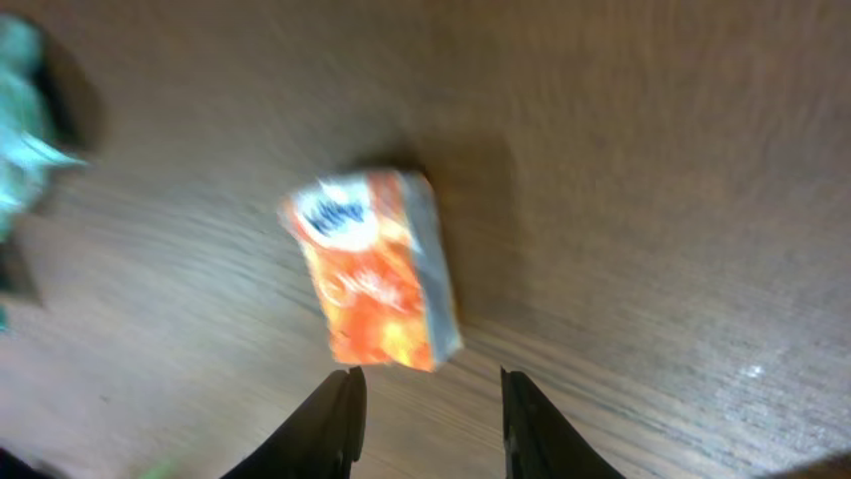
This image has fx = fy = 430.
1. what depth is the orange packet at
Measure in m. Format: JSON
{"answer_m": 0.144}
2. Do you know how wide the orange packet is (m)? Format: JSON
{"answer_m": 0.049}
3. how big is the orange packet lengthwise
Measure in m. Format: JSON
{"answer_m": 0.070}
